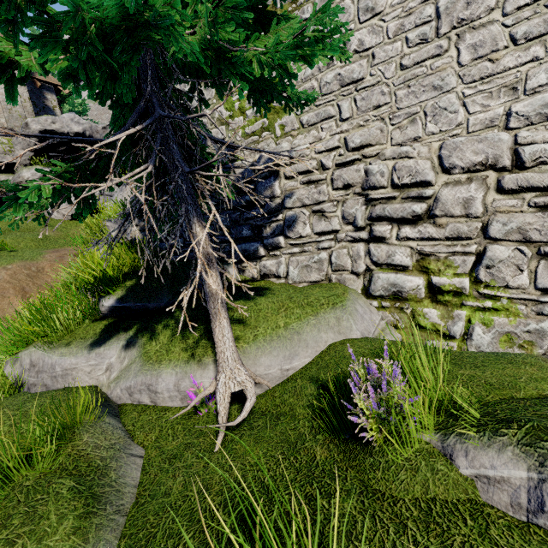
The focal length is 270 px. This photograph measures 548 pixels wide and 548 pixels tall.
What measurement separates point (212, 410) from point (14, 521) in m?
2.06

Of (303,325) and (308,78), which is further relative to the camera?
(308,78)

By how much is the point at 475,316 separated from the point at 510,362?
1.82 m

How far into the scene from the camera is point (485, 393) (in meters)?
2.37

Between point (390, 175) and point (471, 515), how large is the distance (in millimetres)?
4635

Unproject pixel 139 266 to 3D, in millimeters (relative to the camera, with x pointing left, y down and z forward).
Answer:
(3156, -171, 6453)

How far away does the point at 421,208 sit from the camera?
4.56 metres

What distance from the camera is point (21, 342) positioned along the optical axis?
5.08m

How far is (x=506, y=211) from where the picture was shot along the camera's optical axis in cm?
406

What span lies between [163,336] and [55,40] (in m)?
3.83

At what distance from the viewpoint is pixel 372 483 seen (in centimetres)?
211

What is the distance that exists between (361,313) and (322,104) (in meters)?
4.33

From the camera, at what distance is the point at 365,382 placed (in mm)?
2510

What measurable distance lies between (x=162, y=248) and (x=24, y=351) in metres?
3.79

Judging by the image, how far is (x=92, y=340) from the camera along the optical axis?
486 cm

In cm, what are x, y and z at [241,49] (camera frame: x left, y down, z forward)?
(30, -212, 259)

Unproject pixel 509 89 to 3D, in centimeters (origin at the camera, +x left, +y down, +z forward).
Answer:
(-362, -283, 420)

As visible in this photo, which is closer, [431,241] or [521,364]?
[521,364]

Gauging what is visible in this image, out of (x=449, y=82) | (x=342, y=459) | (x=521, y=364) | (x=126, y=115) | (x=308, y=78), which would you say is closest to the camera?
(x=342, y=459)

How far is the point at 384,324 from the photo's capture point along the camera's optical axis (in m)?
4.93

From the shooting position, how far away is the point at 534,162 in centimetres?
393

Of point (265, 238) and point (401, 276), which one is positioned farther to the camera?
point (265, 238)

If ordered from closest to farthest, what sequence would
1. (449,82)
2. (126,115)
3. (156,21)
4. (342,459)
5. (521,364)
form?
(156,21) → (342,459) → (521,364) → (126,115) → (449,82)
